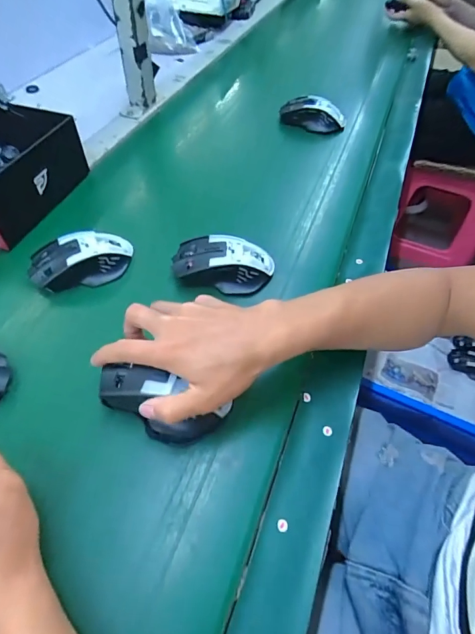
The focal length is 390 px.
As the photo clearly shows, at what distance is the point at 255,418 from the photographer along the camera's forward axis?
38.6cm

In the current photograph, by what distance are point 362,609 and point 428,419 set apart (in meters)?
0.552

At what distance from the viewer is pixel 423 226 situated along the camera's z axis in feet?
5.125

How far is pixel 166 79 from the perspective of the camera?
775 millimetres

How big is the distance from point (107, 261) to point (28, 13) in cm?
73.6

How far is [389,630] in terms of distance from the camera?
0.413 m

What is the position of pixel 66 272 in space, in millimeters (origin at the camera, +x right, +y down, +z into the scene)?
(-188, -51, 428)

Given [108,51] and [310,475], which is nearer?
[310,475]

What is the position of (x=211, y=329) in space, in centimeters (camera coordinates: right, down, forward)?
(-2.1, 0.9, 32.4)

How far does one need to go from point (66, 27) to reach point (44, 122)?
0.469m

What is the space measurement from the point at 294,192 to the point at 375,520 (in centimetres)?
63.0

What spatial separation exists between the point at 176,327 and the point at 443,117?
106.6 centimetres

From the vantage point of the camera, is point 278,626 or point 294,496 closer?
point 278,626

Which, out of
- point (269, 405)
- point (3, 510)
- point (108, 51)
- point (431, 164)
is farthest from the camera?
point (431, 164)

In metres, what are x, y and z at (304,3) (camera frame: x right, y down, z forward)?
(0.228, -1.070, 1.258)

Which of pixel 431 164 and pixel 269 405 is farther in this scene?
pixel 431 164

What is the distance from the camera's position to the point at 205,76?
2.729ft

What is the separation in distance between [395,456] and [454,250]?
956mm

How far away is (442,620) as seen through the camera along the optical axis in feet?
1.269

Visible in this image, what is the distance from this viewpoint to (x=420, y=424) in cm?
88.9

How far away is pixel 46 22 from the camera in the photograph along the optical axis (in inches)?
31.47

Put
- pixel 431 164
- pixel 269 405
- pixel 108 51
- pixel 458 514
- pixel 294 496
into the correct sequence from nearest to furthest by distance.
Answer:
pixel 294 496, pixel 269 405, pixel 458 514, pixel 108 51, pixel 431 164

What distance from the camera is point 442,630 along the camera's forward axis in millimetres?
383
